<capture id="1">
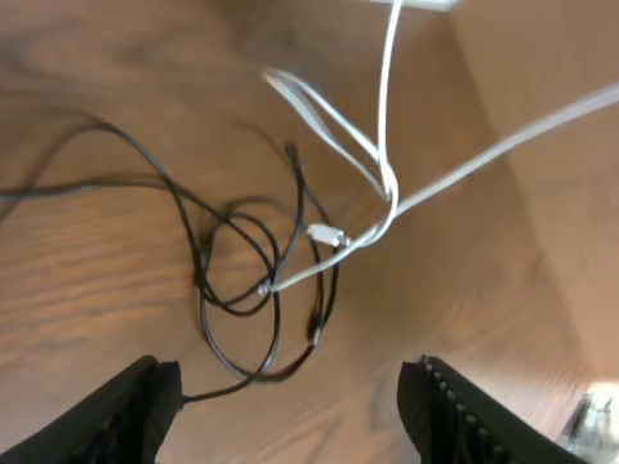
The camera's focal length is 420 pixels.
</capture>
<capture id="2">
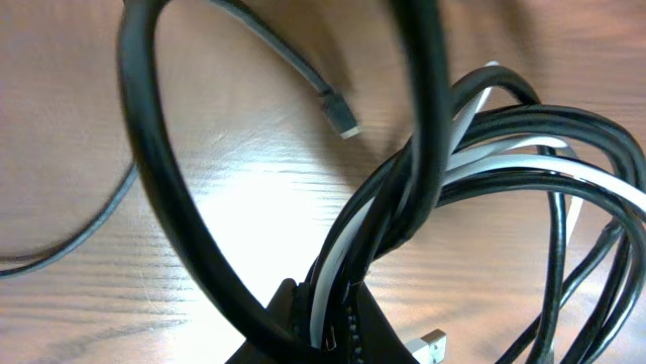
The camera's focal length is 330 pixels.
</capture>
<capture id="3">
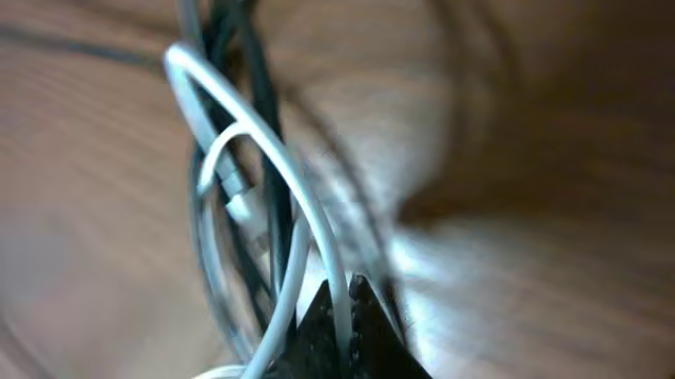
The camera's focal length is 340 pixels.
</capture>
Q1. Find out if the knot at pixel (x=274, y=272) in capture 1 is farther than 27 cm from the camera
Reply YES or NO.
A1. YES

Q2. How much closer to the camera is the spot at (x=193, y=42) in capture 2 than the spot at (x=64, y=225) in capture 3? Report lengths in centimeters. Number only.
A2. 5.1

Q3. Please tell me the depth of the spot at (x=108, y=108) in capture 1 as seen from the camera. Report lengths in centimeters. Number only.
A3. 38.6

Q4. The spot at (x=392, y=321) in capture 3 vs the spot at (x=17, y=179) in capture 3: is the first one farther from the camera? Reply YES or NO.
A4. NO

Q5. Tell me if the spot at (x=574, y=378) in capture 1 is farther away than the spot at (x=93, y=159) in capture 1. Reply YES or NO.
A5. YES

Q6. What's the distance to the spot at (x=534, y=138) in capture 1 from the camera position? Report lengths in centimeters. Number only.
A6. 82.6

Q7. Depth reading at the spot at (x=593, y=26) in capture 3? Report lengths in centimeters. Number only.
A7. 7.5

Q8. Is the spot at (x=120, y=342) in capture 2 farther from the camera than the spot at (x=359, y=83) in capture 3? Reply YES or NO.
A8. YES

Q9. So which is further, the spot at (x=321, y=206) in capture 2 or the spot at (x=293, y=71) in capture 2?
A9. spot at (x=321, y=206) in capture 2

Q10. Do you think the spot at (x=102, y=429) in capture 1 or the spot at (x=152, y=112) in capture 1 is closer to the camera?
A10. spot at (x=102, y=429) in capture 1

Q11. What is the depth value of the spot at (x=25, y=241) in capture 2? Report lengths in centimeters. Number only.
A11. 17.2

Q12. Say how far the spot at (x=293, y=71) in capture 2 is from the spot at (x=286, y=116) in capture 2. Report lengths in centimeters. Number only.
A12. 2.3

